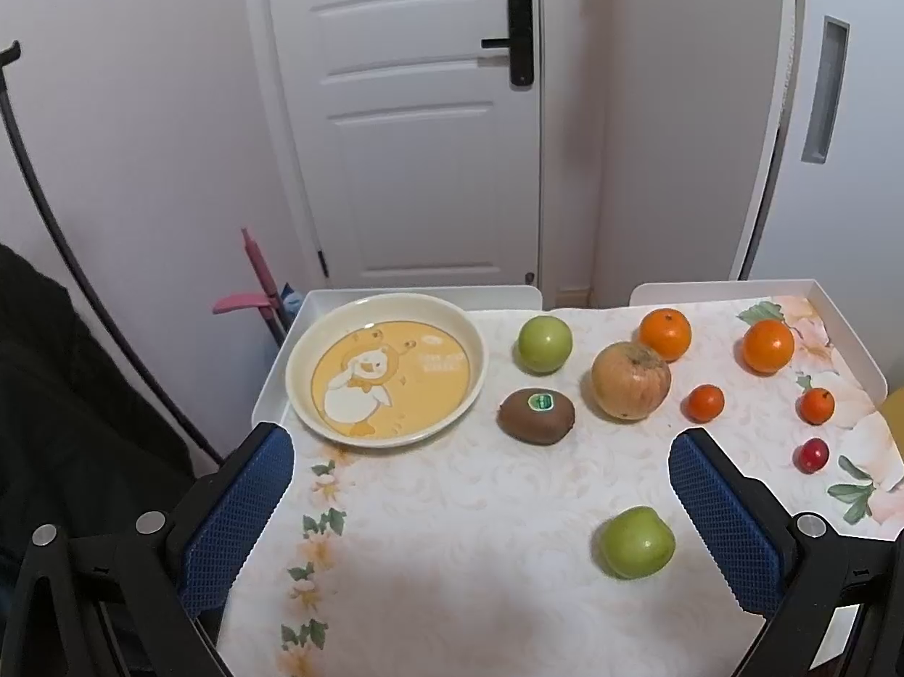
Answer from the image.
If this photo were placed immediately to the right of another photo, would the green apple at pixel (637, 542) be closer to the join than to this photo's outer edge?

No

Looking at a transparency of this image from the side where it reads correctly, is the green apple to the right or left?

Right

